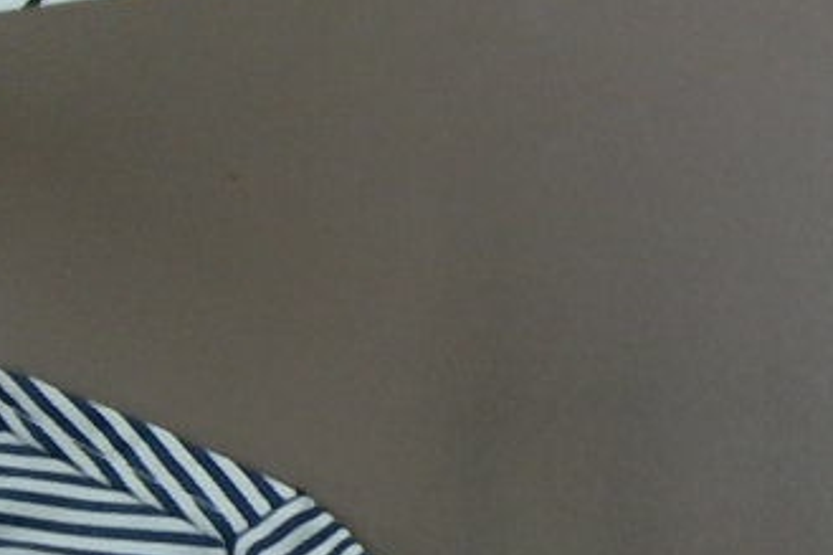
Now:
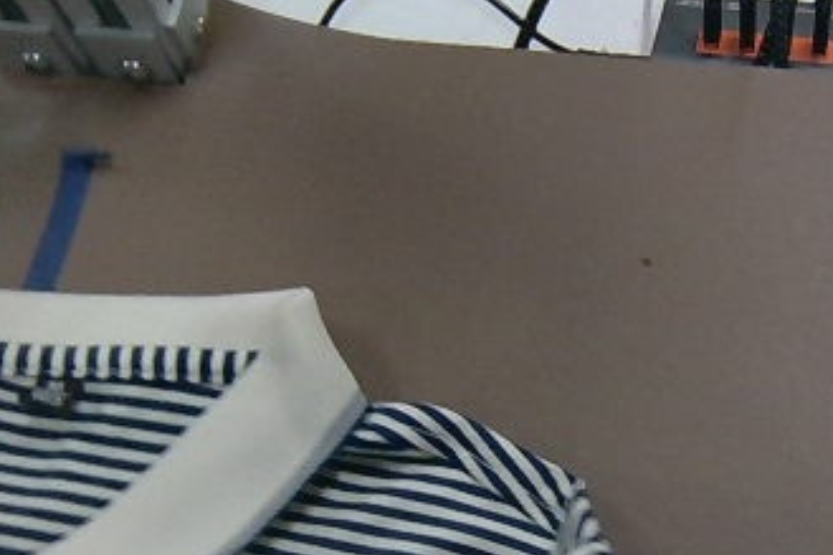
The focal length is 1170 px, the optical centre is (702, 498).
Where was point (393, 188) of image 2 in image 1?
out of view
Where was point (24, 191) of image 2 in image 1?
out of view
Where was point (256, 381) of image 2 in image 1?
out of view
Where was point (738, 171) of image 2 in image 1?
[340, 64]
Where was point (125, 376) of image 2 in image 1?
out of view
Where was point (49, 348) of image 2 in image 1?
out of view
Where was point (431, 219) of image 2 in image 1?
[6, 177]
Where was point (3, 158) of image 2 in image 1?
out of view
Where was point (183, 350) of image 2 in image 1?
out of view
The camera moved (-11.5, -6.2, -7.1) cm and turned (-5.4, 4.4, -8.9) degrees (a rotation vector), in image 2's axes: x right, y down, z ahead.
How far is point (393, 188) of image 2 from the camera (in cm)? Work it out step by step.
Match in image 1: out of view, so can't triangulate
Depth ≈ 37.6 cm
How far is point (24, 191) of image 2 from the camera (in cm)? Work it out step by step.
Match in image 1: out of view, so can't triangulate
Depth ≈ 37.5 cm
